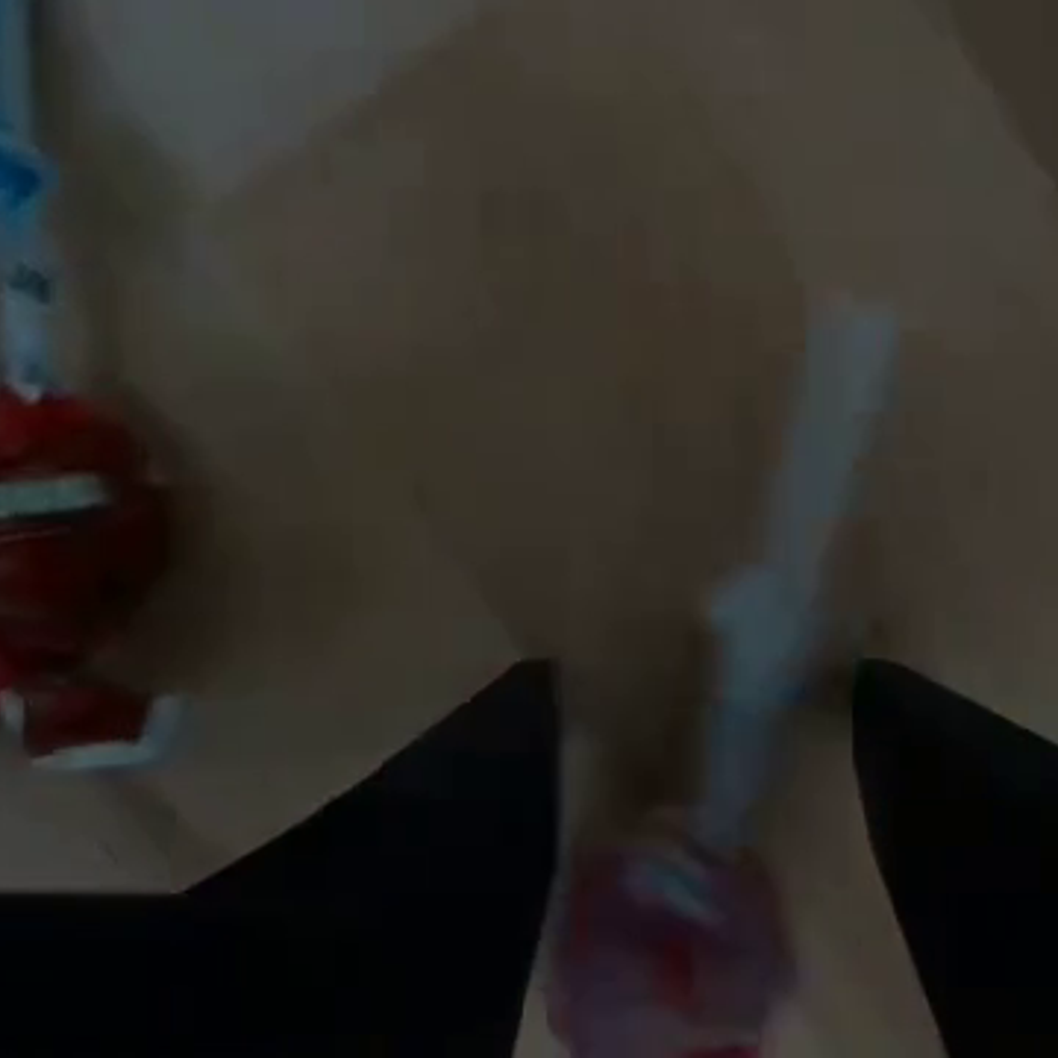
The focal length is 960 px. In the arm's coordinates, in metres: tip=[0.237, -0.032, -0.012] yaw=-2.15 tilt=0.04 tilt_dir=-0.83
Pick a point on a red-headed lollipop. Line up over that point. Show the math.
Red-headed lollipop: pixel (662, 941)
Where the gripper would land: (715, 691)
Error right in the image ≈ -0.007 m
Error up in the image ≈ -0.026 m
Image right, in the arm's axes = (cos(yaw), sin(yaw)) = (cos(-2.15), sin(-2.15)) = (-0.547, -0.837)
Image up, in the arm's axes = (-sin(yaw), cos(yaw)) = (0.837, -0.547)
Move = error right × image right + error up × image up = -0.007 × (-0.547, -0.837) + (-0.026) × (0.837, -0.547) = (-0.018, 0.020) m
New position = tip + move = (0.237, -0.032) + (-0.018, 0.020) = (0.219, -0.012) m
Length of the move = √((-0.018)² + 0.020²) = 0.027 m
Lined up before the move (within 0.02 m)? 0.027 ≥ 0.02, so no
